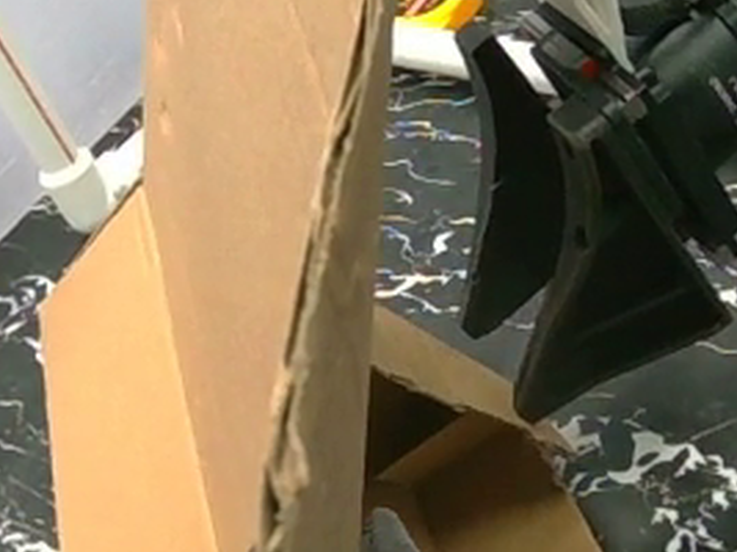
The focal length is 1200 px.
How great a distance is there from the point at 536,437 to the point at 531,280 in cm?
6.3

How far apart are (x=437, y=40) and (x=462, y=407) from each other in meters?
0.336

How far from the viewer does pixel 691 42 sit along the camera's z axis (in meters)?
0.392

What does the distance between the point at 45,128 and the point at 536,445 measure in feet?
1.169

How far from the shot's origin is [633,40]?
0.406m

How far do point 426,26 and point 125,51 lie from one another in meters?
0.225

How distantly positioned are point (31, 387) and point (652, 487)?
1.128 ft

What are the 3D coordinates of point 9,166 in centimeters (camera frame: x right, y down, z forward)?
(-23.1, -6.9, 77.4)

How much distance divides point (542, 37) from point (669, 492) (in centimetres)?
18.3

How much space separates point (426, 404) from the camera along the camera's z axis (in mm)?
446

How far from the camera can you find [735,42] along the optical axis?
390mm

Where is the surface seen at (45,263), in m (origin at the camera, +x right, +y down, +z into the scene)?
(-0.196, -0.007, 0.728)

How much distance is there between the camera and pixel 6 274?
73.2 centimetres

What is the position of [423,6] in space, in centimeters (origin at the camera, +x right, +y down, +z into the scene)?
(3.4, -16.6, 75.9)

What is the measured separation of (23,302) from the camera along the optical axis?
2.312 ft

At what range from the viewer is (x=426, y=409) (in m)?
0.449

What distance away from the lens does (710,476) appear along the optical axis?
459mm

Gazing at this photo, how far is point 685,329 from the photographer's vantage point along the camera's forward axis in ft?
1.355
